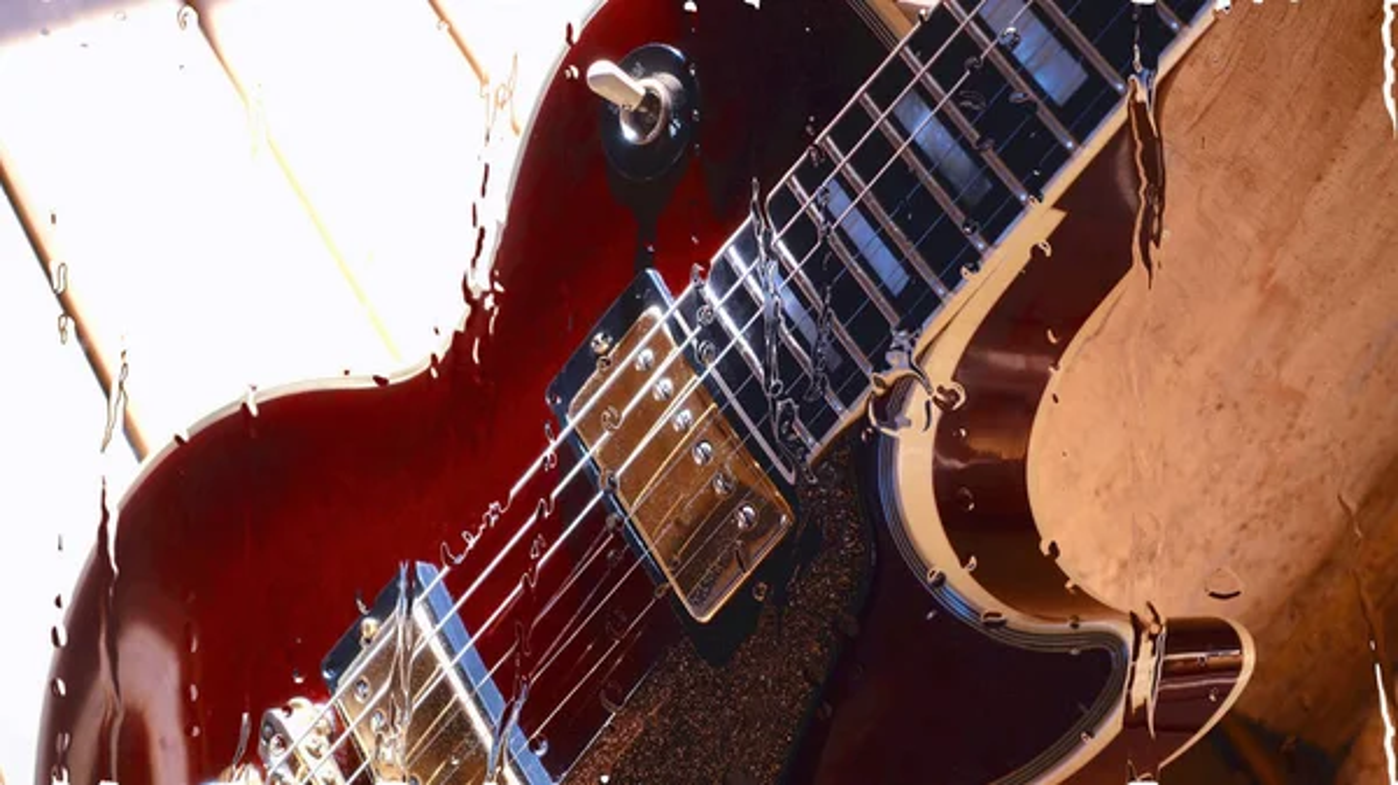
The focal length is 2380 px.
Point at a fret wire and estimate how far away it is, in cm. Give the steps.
Position in the image: (921, 173)
Endpoints: (860, 96), (984, 248)
Size in the image = √((984 − 860)² + (248 − 96)²) = 196 px
Physical size ≈ 5.3 cm
Depth = focal length × physical size / size in the image = 2380 × 5.3 / 196 = 64.4 cm
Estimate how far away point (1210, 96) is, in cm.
61.9
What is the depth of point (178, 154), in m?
0.901
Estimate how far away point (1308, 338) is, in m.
0.615
